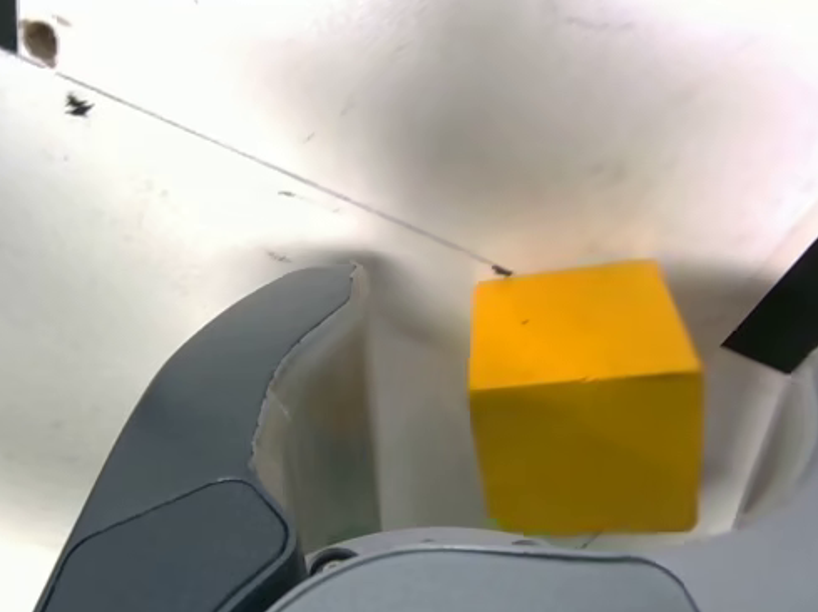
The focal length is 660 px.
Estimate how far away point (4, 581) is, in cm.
26.3
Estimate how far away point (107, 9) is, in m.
0.131
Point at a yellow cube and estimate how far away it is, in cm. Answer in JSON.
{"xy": [587, 390], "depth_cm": 10.8}
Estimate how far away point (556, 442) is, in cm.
11.3
